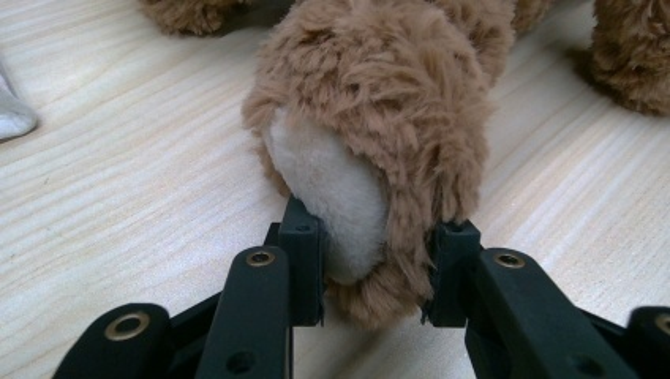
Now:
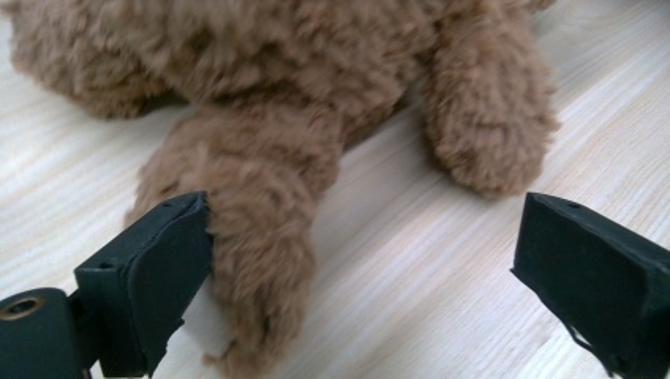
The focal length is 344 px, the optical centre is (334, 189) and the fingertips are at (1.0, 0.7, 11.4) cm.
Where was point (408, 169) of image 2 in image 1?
[558, 89]
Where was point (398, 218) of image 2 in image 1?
[554, 142]
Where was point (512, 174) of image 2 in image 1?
out of view
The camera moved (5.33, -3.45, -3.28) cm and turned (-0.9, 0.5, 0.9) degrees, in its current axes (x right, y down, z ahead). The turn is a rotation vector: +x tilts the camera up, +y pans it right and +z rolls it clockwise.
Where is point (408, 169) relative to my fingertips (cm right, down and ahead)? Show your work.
Same point in image 1: (558, 89)
Lens distortion: small
Corrected for the turn = (558, 89) rotated by (0.9, -0.5, -0.9) degrees = (553, 80)
Shift in x = 553 - 408 = 145 px
Pixels from centre = 553 - 334 = 219 px
Depth = (focal length * move right - pixels from centre * move ahead) / shift = (344 * 5.33 - 219 * (-3.28)) / 145 = (1833.52 - (-718.32)) / 145 = 2551.84 / 145 = 17.6 cm
Right of the camera = (x - centre x) * depth / focal length = (408 - 334) * 17.6 / 344 = 3.8 cm
Down from the camera = (y - centre y) * depth / focal length = (169 - 189) * 17.6 / 344 = -1.0 cm
From the fingertips = (right, down, depth) - fingertips = (3.8, -1.0, 17.6) - (1.0, 0.7, 11.4) = (2.8, -1.7, 6.2) cm
Between the fingers? no
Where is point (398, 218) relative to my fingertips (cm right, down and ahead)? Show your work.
Same point in image 1: (554, 142)
Lens distortion: small
Corrected for the turn = (554, 142) rotated by (0.9, -0.5, -0.9) degrees = (549, 133)
Shift in x = 549 - 398 = 151 px
Pixels from centre = 549 - 334 = 215 px
Depth = (focal length * move right - pixels from centre * move ahead) / shift = (344 * 5.33 - 215 * (-3.28)) / 151 = (1833.52 - (-705.2)) / 151 = 2538.72 / 151 = 16.8 cm
Right of the camera = (x - centre x) * depth / focal length = (398 - 334) * 16.8 / 344 = 3.1 cm
Down from the camera = (y - centre y) * depth / focal length = (218 - 189) * 16.8 / 344 = 1.4 cm
From the fingertips = (right, down, depth) - fingertips = (3.1, 1.4, 16.8) - (1.0, 0.7, 11.4) = (2.1, 0.7, 5.4) cm
Between the fingers? no
